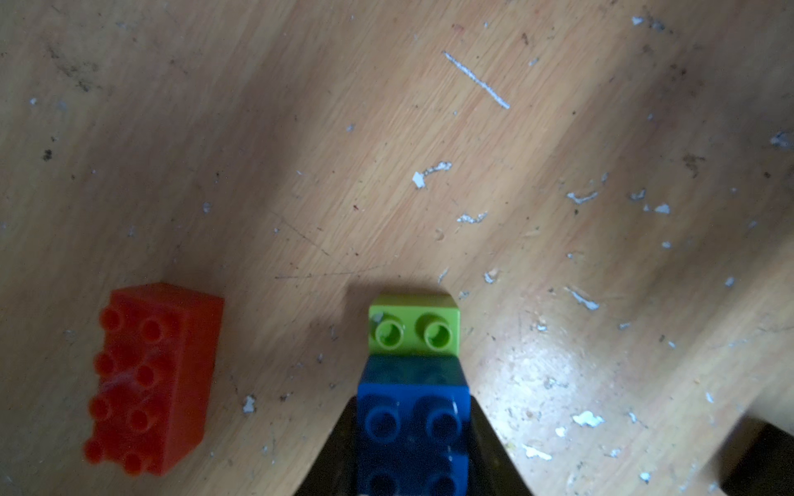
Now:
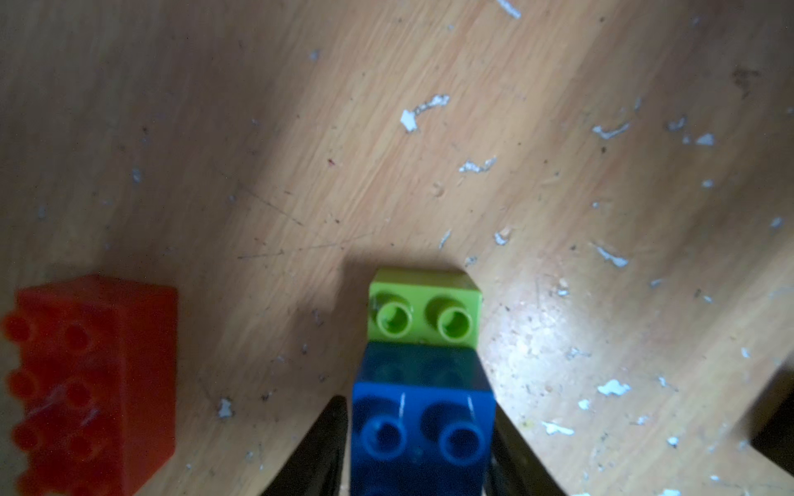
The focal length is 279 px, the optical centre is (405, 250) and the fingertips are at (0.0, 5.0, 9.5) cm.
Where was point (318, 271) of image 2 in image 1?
[337, 293]
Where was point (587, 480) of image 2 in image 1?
out of view
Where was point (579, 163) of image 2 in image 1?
[555, 221]
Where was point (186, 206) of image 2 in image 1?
[240, 234]
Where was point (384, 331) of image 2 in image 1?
[382, 344]
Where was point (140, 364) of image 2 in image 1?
[191, 358]
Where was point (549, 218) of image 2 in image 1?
[531, 263]
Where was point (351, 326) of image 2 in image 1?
[360, 342]
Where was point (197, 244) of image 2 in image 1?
[245, 264]
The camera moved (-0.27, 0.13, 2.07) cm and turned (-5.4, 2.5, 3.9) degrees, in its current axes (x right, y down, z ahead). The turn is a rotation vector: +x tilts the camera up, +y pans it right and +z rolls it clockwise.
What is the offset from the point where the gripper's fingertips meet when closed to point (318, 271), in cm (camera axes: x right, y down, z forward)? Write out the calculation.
Match in image 1: (337, 293)
Lens distortion: small
Corrected for the turn = (337, 293) rotated by (5.4, -2.5, -3.9) degrees = (327, 272)
Shift in x = 327 - 318 = 9 px, too small to triangulate
Depth ~ 9.4 cm
Right of the camera = (x - centre x) * depth / focal length = (318 - 405) * 9.4 / 279 = -2.9 cm
Down from the camera = (y - centre y) * depth / focal length = (271 - 250) * 9.4 / 279 = 0.7 cm
From the fingertips = (right, down, depth) - fingertips = (-2.9, 0.7, 9.4) - (0.0, 5.0, 9.5) = (-2.9, -4.3, -0.1) cm
Would the fingertips close on that exact spot? no
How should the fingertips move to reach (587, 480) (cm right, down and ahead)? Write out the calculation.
Match in image 1: out of view, so can't triangulate
Depth ~ 10.7 cm
Right of the camera ~ 7.0 cm
Down from the camera ~ 8.3 cm
From the fingertips = (right, down, depth) - fingertips = (7.0, 8.3, 10.7) - (0.0, 5.0, 9.5) = (7.0, 3.3, 1.2) cm
Would the fingertips close on that exact spot? no
